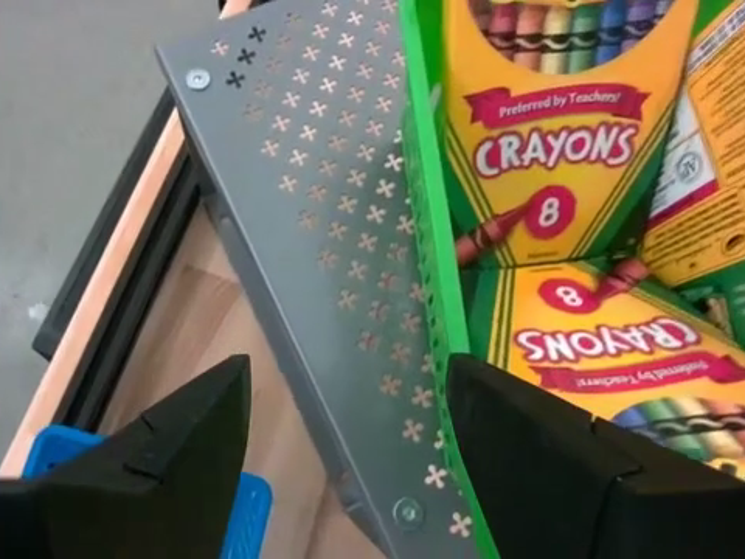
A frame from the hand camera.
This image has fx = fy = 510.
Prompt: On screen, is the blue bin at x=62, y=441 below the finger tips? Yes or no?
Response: Yes.

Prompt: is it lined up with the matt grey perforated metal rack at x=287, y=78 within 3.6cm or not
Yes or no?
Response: No.

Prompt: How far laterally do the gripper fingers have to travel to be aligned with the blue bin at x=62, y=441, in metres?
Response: Left 0.124m.

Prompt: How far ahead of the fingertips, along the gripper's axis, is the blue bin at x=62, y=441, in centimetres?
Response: 9.7cm.

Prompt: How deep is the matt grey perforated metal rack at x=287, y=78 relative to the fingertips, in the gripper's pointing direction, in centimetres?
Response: 10.7cm.

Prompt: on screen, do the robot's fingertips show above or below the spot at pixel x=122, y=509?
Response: Above.

